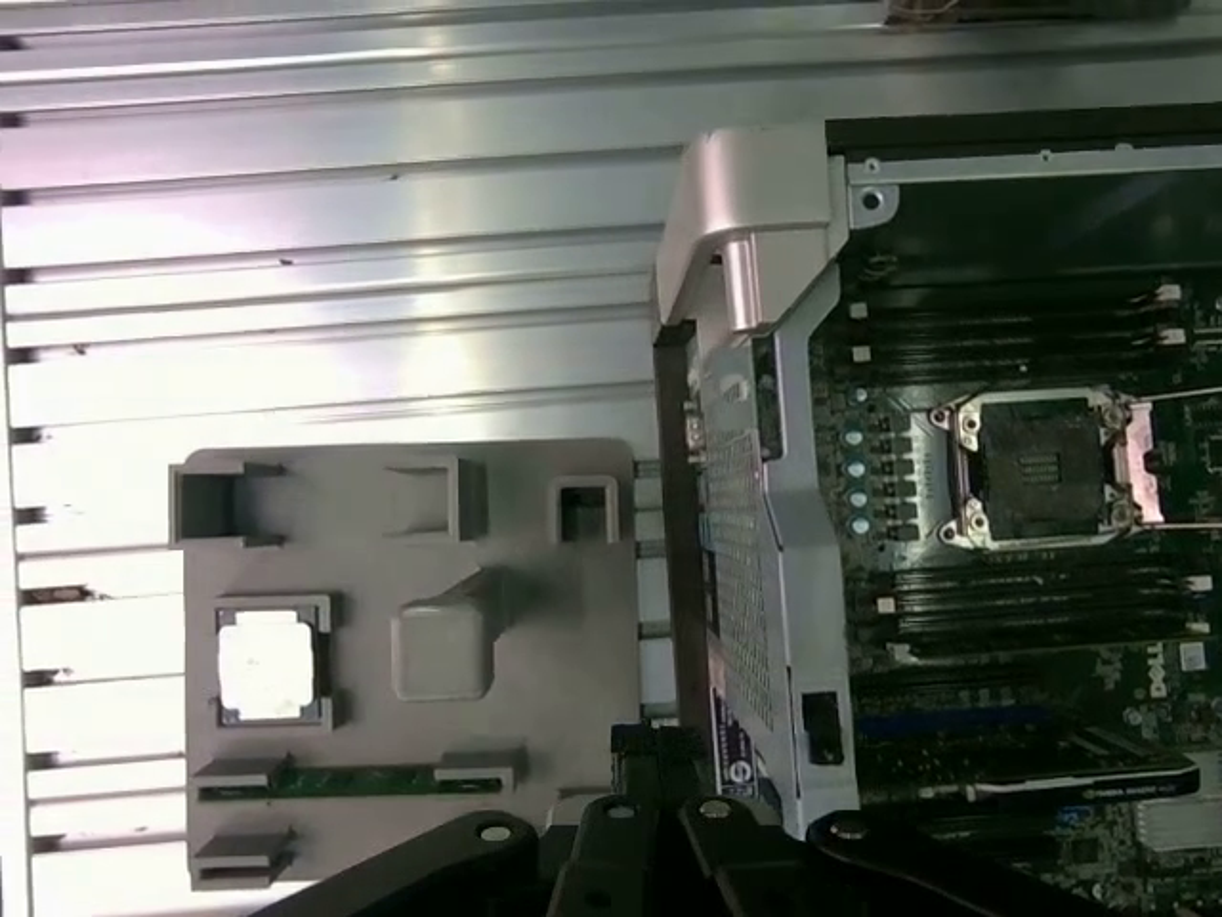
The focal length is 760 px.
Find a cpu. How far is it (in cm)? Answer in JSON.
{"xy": [262, 665], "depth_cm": 34.7}
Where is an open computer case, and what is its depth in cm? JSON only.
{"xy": [755, 384], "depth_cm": 22.3}
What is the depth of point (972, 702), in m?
0.35
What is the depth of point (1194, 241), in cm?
32.2
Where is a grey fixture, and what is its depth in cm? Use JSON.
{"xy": [543, 746], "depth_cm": 36.4}
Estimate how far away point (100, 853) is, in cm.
36.4
